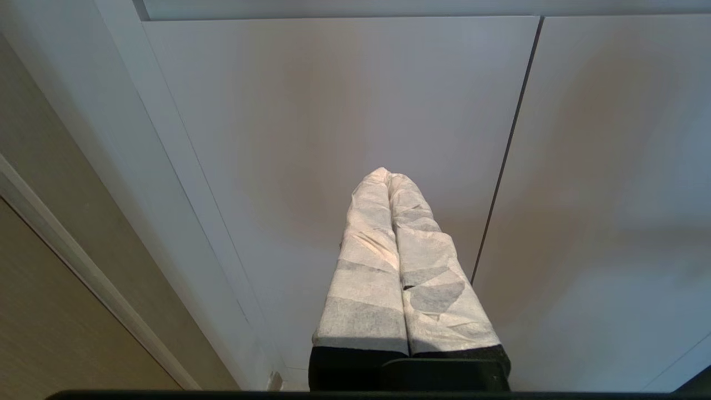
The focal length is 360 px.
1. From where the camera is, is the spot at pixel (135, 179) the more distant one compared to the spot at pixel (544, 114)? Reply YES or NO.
YES
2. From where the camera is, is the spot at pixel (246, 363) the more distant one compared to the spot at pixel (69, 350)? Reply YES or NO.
YES
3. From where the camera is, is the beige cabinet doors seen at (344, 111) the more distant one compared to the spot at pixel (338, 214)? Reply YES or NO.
NO
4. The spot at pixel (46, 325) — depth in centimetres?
Around 44.1cm
